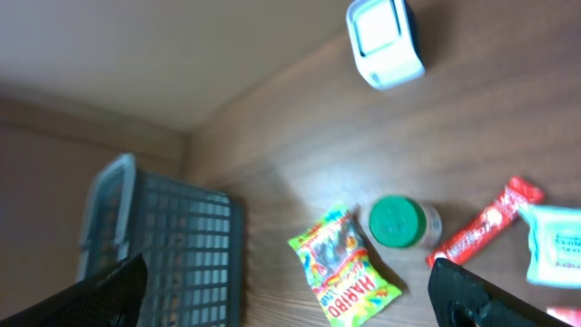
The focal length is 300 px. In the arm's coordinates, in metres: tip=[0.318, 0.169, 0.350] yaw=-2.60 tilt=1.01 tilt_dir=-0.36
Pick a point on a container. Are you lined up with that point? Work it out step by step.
Container: pixel (404, 219)
Spot straight below the gripper: (505, 259)
Gap right in the picture: about -0.079 m
Gap up in the picture: about 0.045 m
Picture right, in the arm's axes = (cos(yaw), sin(yaw)) = (cos(-2.60), sin(-2.60)) = (-0.857, -0.516)
Picture up, in the arm's axes = (-sin(yaw), cos(yaw)) = (0.516, -0.857)
Move = gap right * picture right + gap up * picture up = -0.079 * (-0.857, -0.516) + 0.045 * (0.516, -0.857) = (0.091, 0.002) m
New position = tip + move = (0.318, 0.169) + (0.091, 0.002) = (0.409, 0.171) m
Distance to move = sqrt(0.091^2 + 0.002^2) = 0.091 m
Lined up (within 0.02 m)? 0.091 >= 0.02, so no
